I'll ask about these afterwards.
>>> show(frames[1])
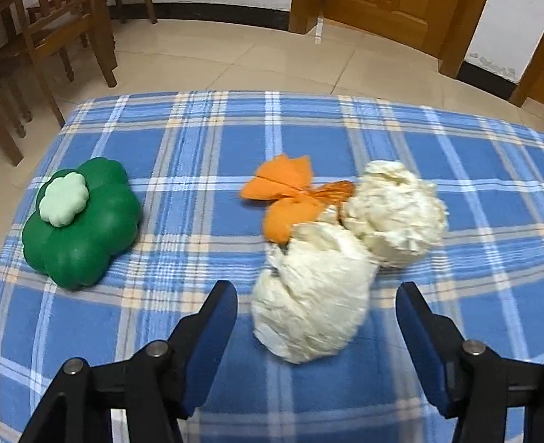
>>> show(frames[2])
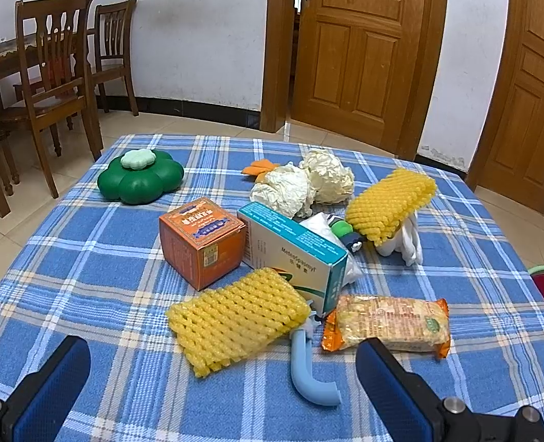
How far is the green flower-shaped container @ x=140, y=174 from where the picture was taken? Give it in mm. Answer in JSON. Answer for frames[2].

{"result_mm": 305}

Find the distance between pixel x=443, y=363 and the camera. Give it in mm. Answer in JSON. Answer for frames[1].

{"result_mm": 66}

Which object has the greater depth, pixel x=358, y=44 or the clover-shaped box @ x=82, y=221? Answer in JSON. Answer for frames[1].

{"result": "pixel x=358, y=44"}

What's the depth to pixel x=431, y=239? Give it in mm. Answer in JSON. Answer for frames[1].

{"result_mm": 136}

